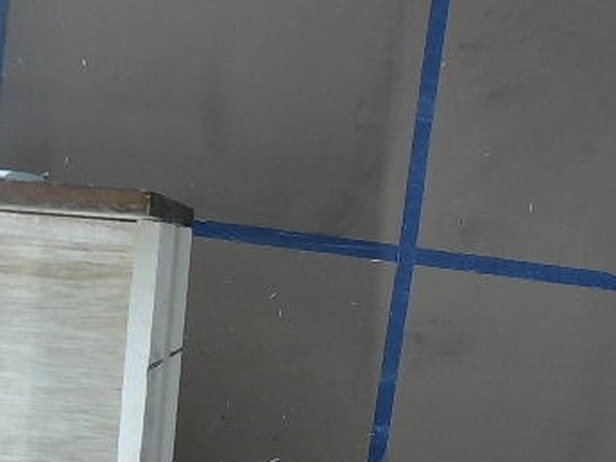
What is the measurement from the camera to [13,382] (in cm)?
36.6

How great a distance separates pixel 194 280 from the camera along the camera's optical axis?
18.97 inches

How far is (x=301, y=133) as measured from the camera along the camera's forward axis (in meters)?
0.473

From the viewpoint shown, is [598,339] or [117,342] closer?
[117,342]

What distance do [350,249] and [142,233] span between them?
17.9 centimetres

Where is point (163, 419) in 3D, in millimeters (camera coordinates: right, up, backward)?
(-61, -80, -351)

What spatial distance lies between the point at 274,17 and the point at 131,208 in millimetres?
208

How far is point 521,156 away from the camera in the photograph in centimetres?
46.5

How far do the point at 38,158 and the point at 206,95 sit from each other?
0.337 feet

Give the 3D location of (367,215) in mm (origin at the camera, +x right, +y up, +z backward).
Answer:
(34, 9, -473)

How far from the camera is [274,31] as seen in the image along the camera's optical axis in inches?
18.51

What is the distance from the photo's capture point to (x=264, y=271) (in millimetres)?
479

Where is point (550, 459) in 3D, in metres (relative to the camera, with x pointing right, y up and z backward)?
(0.142, -0.133, -0.474)

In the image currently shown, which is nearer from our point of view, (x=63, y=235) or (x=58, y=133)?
(x=63, y=235)

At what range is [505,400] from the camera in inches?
18.64

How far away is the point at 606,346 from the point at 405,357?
0.116 metres

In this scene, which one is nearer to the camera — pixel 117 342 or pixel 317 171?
pixel 117 342

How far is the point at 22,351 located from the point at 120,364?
43 mm

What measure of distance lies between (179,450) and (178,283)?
17.0 cm

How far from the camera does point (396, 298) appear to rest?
1.556 ft

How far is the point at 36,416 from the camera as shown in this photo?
36.5 cm
